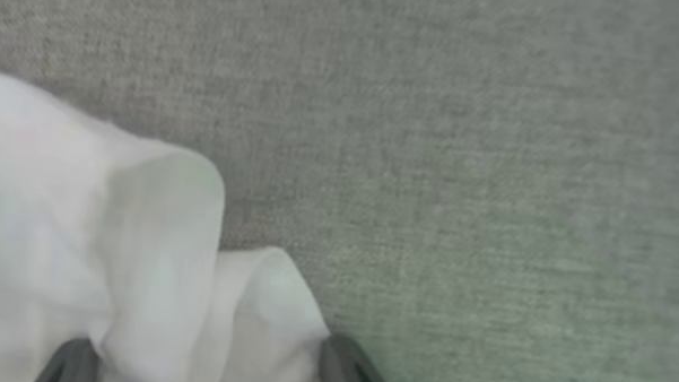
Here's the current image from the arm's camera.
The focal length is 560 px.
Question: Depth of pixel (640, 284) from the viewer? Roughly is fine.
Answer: Maybe 11 cm.

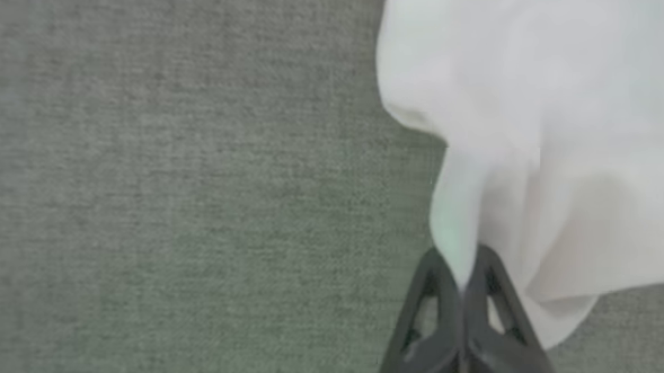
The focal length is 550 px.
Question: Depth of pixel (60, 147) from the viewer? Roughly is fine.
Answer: Maybe 13 cm.

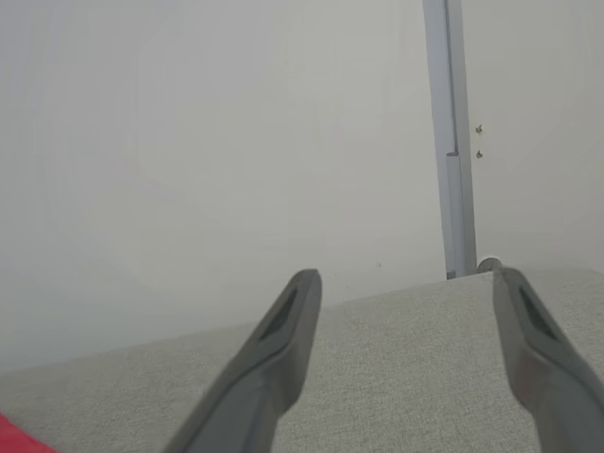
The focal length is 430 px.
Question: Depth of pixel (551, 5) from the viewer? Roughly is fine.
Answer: Maybe 52 cm.

